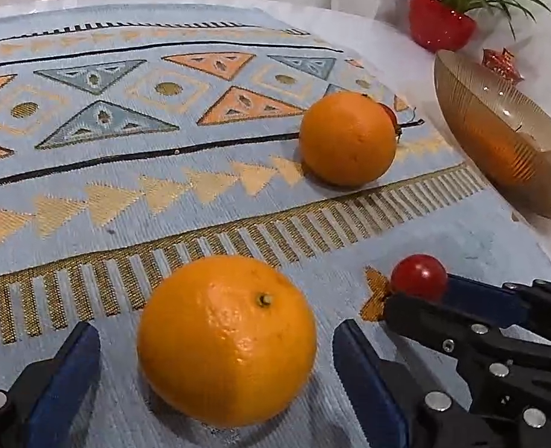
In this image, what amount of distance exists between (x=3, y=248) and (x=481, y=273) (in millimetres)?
262

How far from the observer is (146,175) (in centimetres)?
18.0

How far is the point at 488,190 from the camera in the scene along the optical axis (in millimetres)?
288

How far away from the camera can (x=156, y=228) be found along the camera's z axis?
0.160 m

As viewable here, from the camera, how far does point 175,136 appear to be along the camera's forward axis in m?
0.208

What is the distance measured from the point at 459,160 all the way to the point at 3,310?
0.342 metres

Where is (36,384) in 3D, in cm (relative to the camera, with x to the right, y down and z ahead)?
(-5.3, 3.8, 6.7)

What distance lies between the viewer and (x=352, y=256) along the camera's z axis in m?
0.187

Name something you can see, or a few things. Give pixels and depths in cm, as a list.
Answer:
- orange [226, 338]: 8.9 cm

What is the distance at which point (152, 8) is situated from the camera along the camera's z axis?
0.378 meters

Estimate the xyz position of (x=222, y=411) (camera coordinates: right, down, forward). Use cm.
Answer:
(-1.3, 5.0, 8.9)

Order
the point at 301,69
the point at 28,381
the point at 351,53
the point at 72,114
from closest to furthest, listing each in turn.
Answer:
the point at 28,381
the point at 72,114
the point at 301,69
the point at 351,53

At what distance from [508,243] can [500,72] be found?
22.06 inches

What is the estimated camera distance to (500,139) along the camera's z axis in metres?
0.270

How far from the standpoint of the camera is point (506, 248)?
240mm

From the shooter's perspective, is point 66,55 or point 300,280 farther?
point 66,55

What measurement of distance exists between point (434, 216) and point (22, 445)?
0.246 meters

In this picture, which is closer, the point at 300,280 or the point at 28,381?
the point at 28,381
